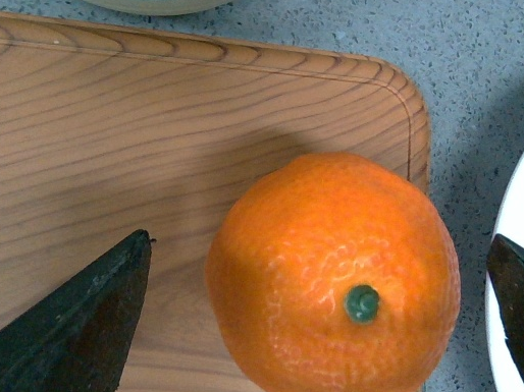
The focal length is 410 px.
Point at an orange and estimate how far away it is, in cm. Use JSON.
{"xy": [333, 276], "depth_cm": 9.4}
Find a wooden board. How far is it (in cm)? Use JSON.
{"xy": [96, 133], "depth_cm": 15.1}
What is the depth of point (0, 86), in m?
0.145
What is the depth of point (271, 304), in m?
0.094
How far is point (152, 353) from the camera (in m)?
0.150
